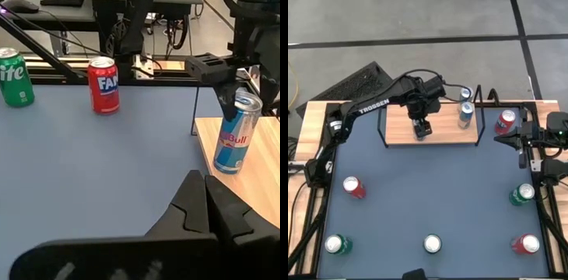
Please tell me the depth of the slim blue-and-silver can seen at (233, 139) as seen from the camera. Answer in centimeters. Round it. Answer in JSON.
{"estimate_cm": 40}
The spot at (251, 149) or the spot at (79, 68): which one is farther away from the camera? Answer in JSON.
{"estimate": "spot at (79, 68)"}
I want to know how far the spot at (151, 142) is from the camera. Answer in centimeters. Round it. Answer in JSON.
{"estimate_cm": 59}
